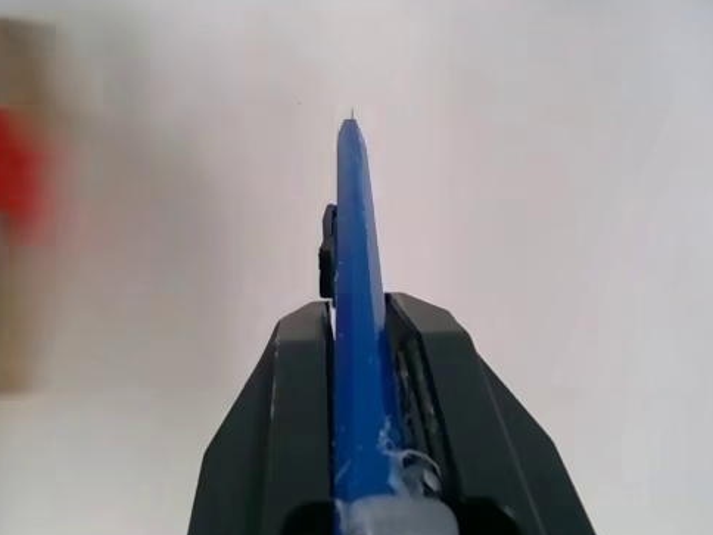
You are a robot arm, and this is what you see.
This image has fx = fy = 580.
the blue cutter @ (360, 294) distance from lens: 8.5 cm
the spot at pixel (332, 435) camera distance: 6.5 cm
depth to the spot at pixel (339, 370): 7.2 cm
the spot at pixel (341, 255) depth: 9.6 cm
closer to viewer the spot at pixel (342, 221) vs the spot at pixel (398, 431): the spot at pixel (398, 431)
